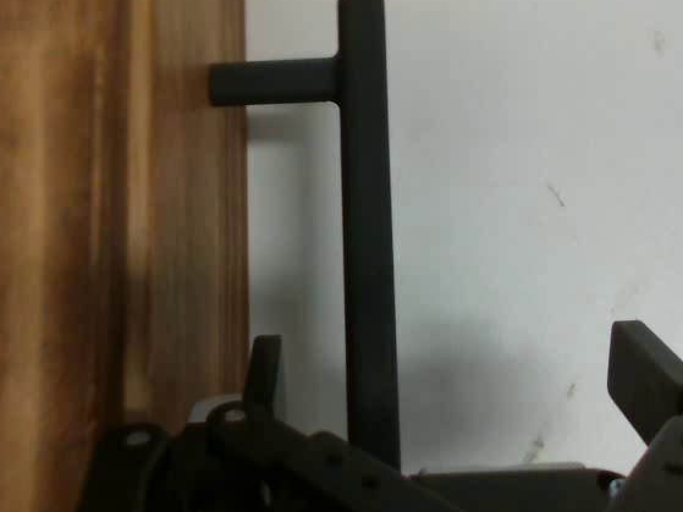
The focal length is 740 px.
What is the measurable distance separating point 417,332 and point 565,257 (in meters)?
0.06

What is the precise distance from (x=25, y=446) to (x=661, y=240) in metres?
0.21

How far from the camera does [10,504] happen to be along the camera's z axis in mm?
136

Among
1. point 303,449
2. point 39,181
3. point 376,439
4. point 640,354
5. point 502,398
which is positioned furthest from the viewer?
point 502,398

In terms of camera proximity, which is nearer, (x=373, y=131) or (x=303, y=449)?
(x=303, y=449)

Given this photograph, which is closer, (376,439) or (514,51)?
(376,439)

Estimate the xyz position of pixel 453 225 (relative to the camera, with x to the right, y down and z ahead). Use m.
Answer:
(0.040, -0.011, 0.265)

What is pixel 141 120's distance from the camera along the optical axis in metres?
0.15

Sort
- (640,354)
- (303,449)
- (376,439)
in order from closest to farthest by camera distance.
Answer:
1. (303,449)
2. (640,354)
3. (376,439)

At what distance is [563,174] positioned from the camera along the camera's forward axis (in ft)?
0.87

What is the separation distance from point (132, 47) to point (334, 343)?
14.2 centimetres

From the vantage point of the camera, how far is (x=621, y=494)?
0.10 meters

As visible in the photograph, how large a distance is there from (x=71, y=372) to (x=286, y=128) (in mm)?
159

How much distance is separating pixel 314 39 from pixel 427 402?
14.1 centimetres

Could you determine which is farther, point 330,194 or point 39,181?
point 330,194

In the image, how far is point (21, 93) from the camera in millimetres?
144

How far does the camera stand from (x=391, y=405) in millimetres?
200

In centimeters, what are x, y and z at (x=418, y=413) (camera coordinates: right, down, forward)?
(2.7, 5.5, 25.6)

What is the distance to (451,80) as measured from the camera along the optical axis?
27.5 cm

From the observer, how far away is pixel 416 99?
27.5cm

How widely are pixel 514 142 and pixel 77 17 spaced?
168 millimetres

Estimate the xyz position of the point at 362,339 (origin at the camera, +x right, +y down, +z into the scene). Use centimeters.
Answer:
(0.6, 2.3, 20.1)

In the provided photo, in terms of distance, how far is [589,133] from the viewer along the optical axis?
0.27m
